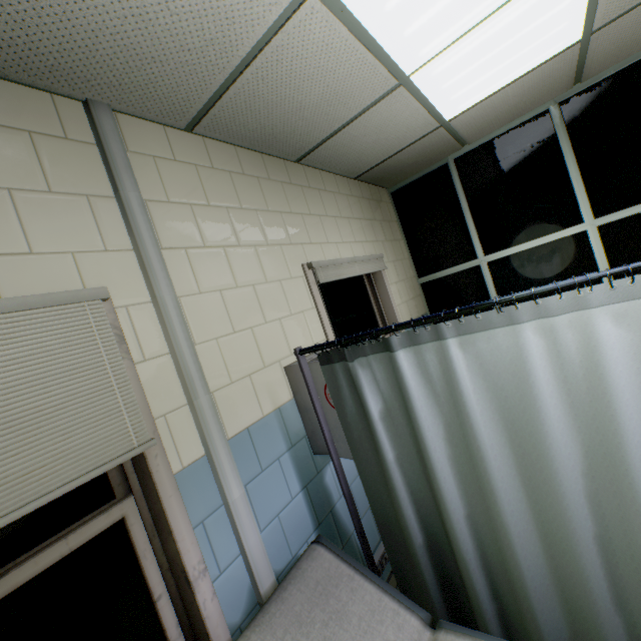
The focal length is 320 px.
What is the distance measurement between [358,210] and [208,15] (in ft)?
7.53

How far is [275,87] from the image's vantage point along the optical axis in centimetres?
174

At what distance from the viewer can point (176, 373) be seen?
1.48 metres

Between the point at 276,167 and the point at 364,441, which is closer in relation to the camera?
the point at 364,441

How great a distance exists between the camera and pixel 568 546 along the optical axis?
1182mm

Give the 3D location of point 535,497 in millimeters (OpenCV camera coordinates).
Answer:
(822, 677, 1227)

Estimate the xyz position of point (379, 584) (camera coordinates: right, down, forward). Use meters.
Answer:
(0.26, 1.17, 1.42)

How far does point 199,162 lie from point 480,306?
173 centimetres

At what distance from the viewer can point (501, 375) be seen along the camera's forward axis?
1.20 m

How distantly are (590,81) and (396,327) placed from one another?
3470 millimetres

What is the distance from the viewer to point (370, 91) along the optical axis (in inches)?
80.6

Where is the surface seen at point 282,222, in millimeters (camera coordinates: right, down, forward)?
(-276, -719, 2359)

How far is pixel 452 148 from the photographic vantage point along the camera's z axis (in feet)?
11.5

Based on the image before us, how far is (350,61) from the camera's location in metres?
1.73

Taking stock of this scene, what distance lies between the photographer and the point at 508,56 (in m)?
2.17

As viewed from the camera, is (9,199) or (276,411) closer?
(9,199)

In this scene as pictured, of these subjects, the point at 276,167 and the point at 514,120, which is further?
the point at 514,120

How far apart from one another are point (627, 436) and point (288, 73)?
2.11m

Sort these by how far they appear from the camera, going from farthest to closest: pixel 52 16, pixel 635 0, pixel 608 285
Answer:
pixel 635 0
pixel 52 16
pixel 608 285

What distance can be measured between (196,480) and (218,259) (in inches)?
44.6

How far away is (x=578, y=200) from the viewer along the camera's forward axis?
3.16 metres

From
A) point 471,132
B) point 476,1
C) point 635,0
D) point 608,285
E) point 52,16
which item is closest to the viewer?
point 608,285

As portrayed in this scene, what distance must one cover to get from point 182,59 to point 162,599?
228 cm
